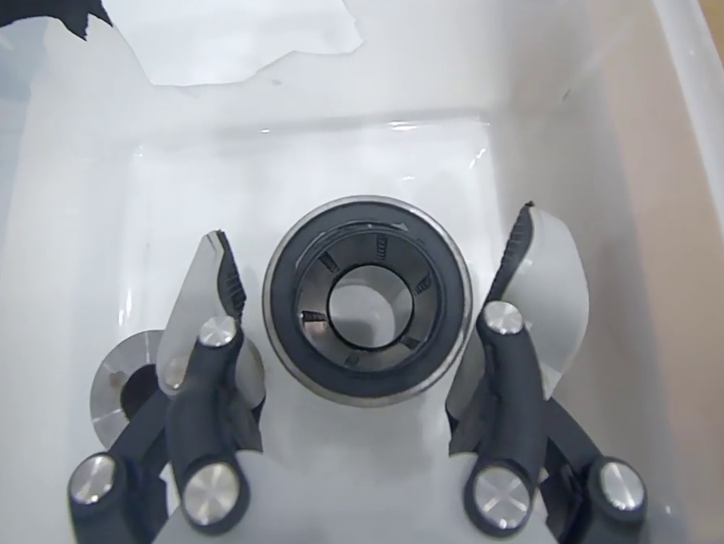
What horizontal direction, left or right, takes the metal disc to the bearing in this picture? -> Right
Is the 6.4 centimetres finger gap too small to fit the bearing? -> No
